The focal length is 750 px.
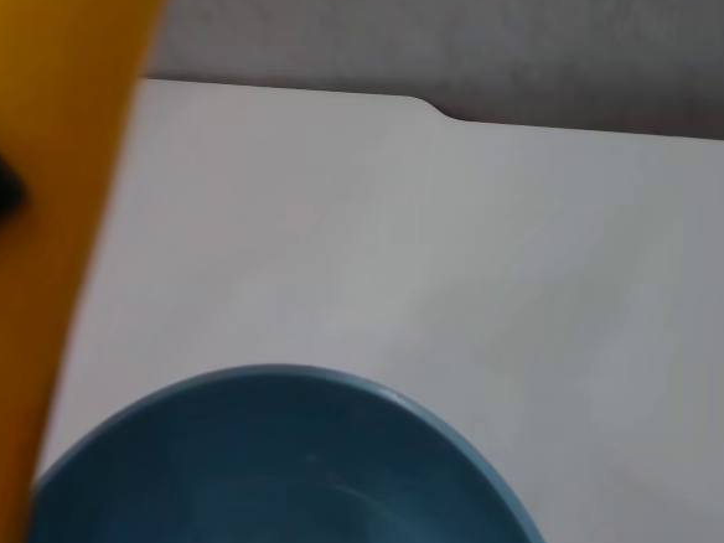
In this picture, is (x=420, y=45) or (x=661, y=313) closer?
(x=661, y=313)

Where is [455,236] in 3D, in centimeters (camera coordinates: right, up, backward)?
(5.9, 2.2, -46.8)

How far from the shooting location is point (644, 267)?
0.412m

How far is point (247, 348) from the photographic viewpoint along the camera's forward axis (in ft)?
1.480

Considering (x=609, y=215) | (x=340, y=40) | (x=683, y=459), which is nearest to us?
(x=683, y=459)

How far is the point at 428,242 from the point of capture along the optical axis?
471 mm

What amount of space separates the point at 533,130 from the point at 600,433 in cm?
23.9

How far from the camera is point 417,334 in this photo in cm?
42.3

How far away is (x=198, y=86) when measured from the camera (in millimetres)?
702

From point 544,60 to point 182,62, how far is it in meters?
0.338

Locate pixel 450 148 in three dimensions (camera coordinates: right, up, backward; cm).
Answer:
(6.3, 8.8, -53.0)

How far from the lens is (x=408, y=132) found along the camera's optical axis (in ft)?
1.828

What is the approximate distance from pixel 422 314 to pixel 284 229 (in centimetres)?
13.6

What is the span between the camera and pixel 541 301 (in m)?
0.414

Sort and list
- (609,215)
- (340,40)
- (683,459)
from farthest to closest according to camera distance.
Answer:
(340,40)
(609,215)
(683,459)

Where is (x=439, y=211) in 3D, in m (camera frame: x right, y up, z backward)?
(0.051, 0.039, -0.489)

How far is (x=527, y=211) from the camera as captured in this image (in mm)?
465

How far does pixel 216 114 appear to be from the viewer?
2.158 ft

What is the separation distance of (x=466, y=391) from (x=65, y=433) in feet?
0.770

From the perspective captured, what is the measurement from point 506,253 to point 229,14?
326 millimetres

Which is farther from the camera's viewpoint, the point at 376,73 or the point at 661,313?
the point at 376,73

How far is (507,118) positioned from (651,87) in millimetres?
113

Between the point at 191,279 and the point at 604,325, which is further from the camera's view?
the point at 191,279
